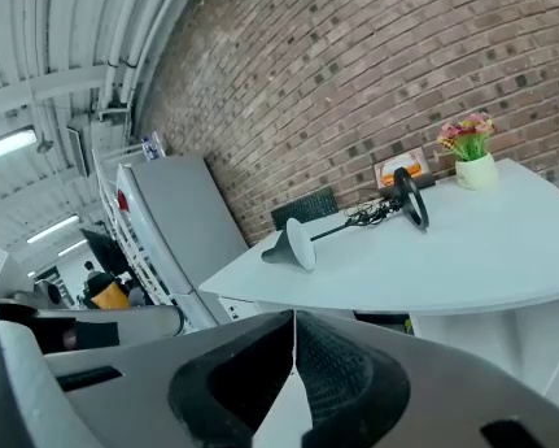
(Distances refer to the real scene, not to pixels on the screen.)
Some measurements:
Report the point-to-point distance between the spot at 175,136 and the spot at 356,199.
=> 61.3 inches
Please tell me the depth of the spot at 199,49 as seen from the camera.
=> 38.7 inches
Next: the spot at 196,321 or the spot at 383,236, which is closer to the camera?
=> the spot at 383,236
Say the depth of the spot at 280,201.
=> 44.1 inches
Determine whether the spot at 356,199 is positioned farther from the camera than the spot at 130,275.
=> nope
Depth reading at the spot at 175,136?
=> 59.9 inches
